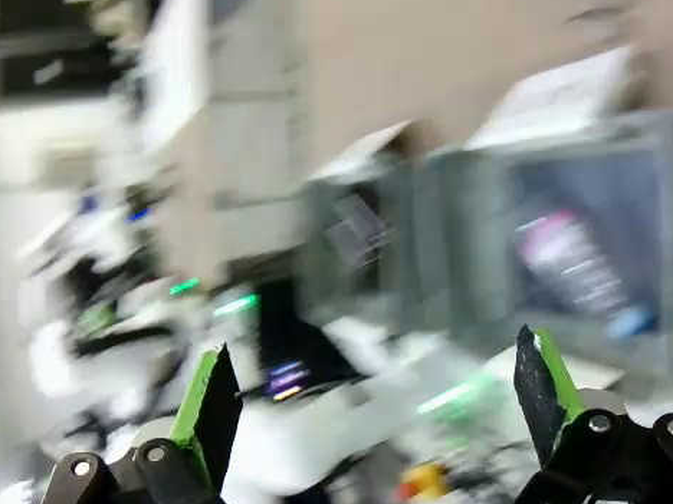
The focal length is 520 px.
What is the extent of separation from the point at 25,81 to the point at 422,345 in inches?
237.27

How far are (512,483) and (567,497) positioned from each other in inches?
32.05

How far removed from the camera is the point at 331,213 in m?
0.835

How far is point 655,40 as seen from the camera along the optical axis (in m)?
0.368

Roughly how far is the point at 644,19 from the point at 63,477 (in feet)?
1.624

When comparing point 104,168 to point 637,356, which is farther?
point 104,168

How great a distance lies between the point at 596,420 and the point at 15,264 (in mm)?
5952

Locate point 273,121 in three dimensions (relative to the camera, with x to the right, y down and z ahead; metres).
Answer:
(-0.264, -0.545, 2.145)

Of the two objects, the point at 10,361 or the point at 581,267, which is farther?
the point at 10,361

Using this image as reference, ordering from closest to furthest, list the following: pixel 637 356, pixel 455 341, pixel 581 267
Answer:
pixel 637 356 < pixel 581 267 < pixel 455 341

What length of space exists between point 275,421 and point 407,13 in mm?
641

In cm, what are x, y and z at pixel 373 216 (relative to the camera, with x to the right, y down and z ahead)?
(5.2, -5.1, 73.9)

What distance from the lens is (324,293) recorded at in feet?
2.816

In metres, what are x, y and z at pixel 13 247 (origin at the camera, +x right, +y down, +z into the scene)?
(-3.469, -0.011, 4.922)

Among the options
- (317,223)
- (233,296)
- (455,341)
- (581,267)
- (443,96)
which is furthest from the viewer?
(233,296)

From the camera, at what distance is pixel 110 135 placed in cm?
540.1

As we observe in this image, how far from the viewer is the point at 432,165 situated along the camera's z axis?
0.527 m

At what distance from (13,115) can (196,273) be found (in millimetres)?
4554

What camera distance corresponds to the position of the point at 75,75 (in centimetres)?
523.2

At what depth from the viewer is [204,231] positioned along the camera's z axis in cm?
177.7

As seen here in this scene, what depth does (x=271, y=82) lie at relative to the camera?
2.146 m

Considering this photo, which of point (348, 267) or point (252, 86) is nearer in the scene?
point (348, 267)

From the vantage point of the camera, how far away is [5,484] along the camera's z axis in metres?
3.706
